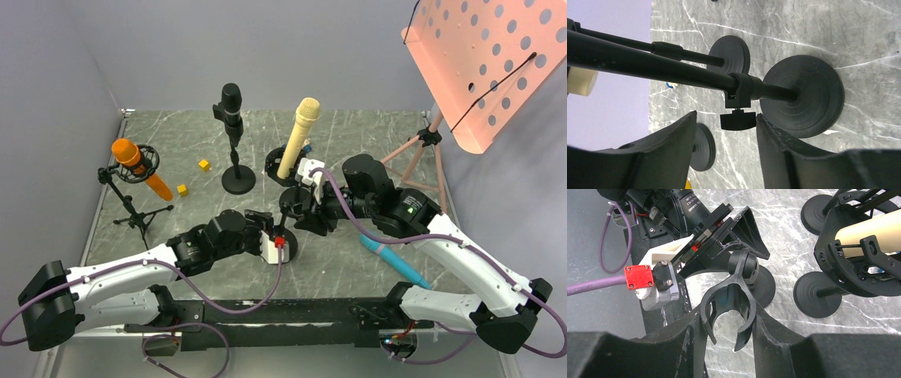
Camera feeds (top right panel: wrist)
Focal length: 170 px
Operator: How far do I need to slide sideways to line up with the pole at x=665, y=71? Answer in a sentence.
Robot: Measured left/right from the fingertips, the pole at x=665, y=71 sits 27 millimeters left.
